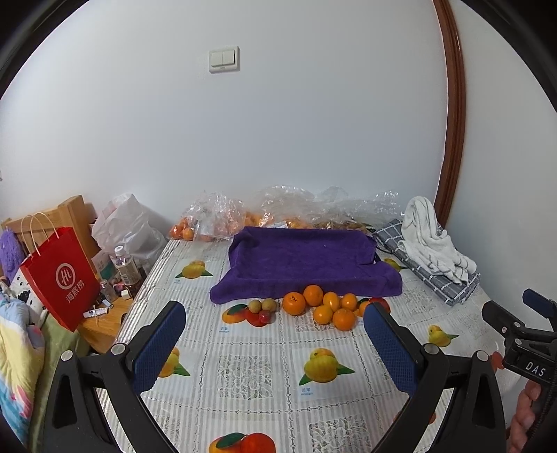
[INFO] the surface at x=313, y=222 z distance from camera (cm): 60.6
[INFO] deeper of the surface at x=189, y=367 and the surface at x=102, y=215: surface at x=102, y=215
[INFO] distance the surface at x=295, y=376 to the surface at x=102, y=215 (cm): 74.4
